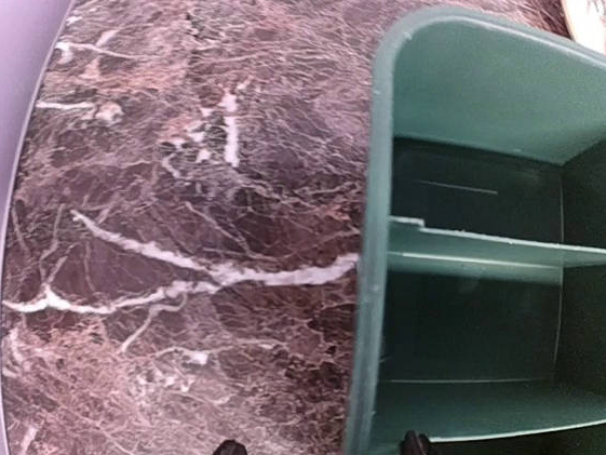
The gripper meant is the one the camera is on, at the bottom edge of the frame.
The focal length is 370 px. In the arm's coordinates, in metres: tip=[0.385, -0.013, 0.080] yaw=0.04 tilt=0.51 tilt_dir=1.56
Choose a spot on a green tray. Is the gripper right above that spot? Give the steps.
Green tray: pixel (521, 155)
Spot straight below the gripper: (317, 389)
Gap right in the image: about 0.102 m
Gap up in the image: about 0.108 m
Image right, in the arm's axes = (cos(yaw), sin(yaw)) = (cos(0.04), sin(0.04)) = (0.999, 0.040)
Image up, in the arm's axes = (-sin(yaw), cos(yaw)) = (-0.040, 0.999)
Move = gap right * image right + gap up * image up = 0.102 * (0.999, 0.040) + 0.108 * (-0.040, 0.999) = (0.098, 0.112) m
Goal = tip + move = (0.385, -0.013) + (0.098, 0.112) = (0.483, 0.099) m
Length of the move = sqrt(0.098^2 + 0.112^2) = 0.149 m
Lined up (within 0.02 m)? 0.149 >= 0.02, so no
